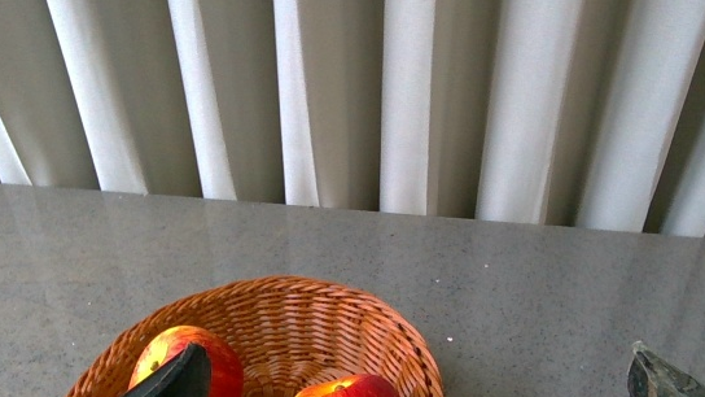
side shift to align with the wicker basket at (300,331) (cm; count right as positive): -6.5
depth of the wicker basket at (300,331) (cm): 43.5
